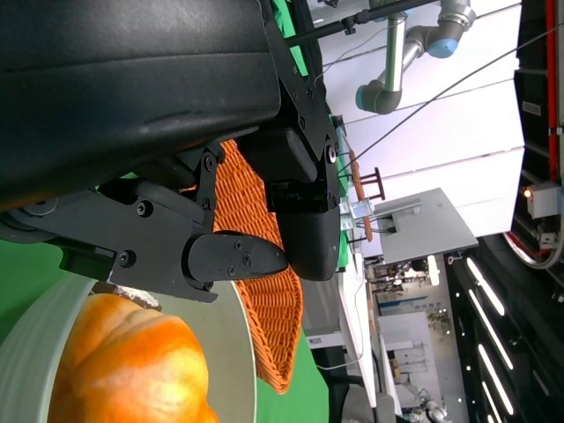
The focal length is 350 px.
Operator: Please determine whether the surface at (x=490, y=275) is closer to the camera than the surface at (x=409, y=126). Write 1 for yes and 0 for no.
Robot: 0
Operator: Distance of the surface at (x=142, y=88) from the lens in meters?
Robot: 0.06 m
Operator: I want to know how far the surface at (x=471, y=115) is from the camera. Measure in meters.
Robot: 1.90 m
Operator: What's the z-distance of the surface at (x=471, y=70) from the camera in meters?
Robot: 1.77 m
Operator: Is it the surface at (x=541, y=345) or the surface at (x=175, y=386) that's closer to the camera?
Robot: the surface at (x=175, y=386)
